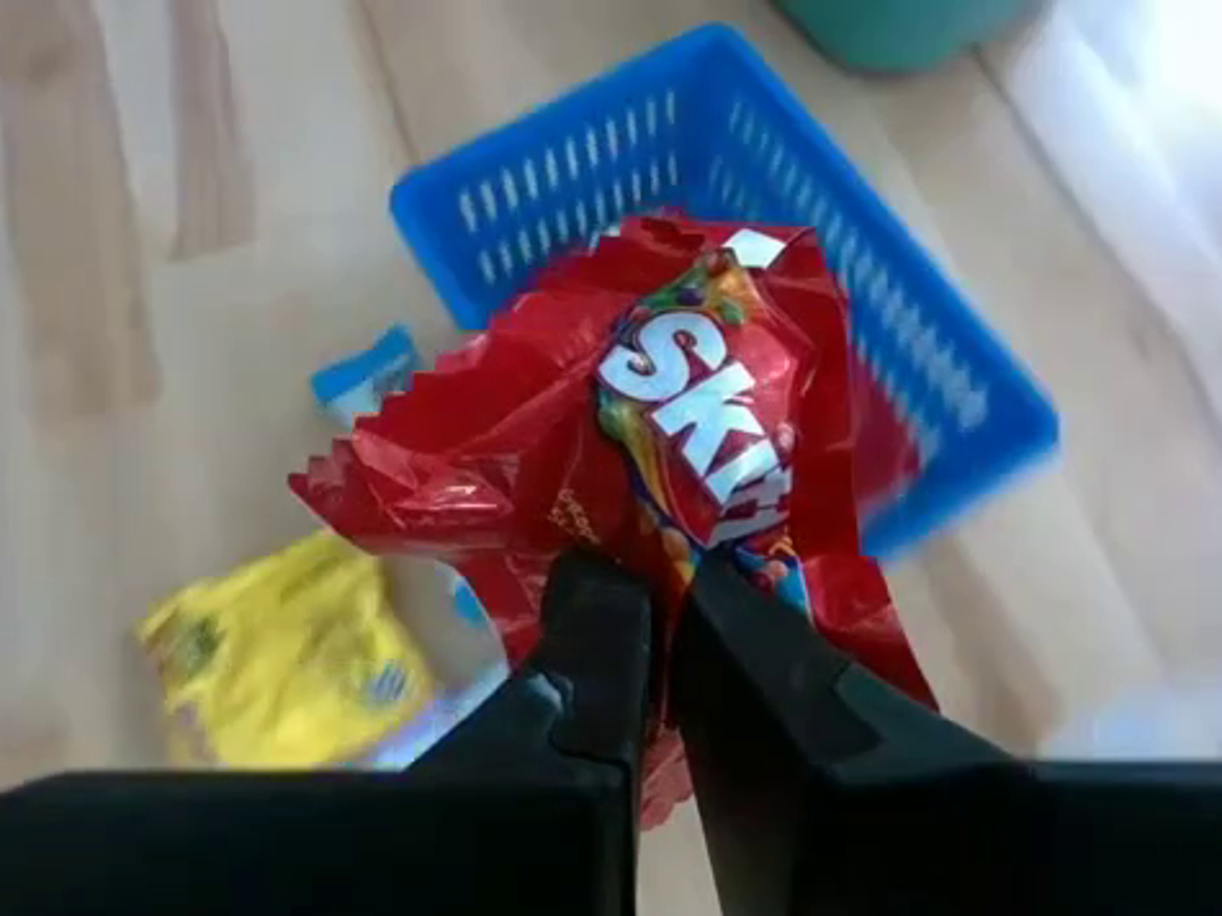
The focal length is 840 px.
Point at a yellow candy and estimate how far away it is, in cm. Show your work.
Pixel: (286, 659)
Edge pixels: (170, 715), (396, 623)
Apparent size = √((396 - 170)² + (715 - 623)²) = 244 px
Actual size ≈ 6.4 cm
Depth = focal length · actual size / apparent size = 840 · 6.4 / 244 = 22.0 cm
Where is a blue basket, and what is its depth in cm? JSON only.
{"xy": [688, 132], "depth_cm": 26.4}
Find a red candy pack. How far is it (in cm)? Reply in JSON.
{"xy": [659, 425], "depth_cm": 9.8}
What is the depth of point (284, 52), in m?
0.313
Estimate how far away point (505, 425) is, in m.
0.104
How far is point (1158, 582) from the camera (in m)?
0.247
